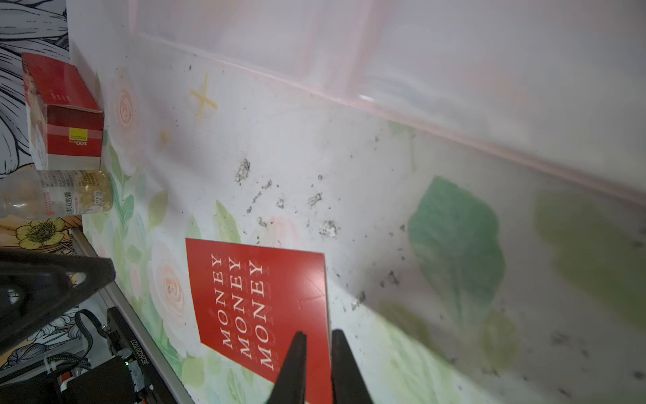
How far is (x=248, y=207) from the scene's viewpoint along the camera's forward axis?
0.501 ft

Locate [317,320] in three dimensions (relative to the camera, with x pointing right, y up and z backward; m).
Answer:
(0.001, -0.060, -0.134)

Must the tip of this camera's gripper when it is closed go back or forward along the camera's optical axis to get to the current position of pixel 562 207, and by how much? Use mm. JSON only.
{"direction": "back", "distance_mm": 24}

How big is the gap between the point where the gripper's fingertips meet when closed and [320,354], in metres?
0.05

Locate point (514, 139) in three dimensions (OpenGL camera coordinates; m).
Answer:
(0.064, 0.022, -0.073)

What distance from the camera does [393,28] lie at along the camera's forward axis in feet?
0.28

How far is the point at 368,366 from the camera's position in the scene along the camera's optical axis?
0.12 metres

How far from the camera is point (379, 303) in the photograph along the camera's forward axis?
11.2cm

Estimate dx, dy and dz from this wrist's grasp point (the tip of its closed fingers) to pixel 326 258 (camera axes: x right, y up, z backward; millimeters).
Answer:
(5, 26, -29)

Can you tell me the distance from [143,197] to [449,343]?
290mm

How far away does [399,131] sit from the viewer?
0.303 ft

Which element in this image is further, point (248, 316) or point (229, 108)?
point (248, 316)

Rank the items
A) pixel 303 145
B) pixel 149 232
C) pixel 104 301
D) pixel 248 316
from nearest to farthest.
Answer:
pixel 303 145 < pixel 248 316 < pixel 149 232 < pixel 104 301

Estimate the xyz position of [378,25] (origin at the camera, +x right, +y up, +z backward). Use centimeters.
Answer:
(2.4, 6.7, -8.7)

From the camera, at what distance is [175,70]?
0.565 ft

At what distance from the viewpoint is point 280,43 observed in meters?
0.12

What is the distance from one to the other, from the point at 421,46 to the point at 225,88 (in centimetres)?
11.7

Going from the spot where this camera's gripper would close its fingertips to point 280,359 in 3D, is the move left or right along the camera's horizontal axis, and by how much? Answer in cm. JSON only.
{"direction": "left", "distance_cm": 2.7}

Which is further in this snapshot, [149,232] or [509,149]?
[149,232]

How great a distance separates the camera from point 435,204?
9.1 centimetres

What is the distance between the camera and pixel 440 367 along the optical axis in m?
0.10

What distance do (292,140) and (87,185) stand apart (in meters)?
0.30

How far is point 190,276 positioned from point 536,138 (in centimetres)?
24.5

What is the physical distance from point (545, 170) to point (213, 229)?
0.19 metres

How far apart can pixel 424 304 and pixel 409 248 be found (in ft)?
0.08

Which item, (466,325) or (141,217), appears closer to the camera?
(466,325)

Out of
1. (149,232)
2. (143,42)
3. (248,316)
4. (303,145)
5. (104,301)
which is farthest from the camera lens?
(104,301)
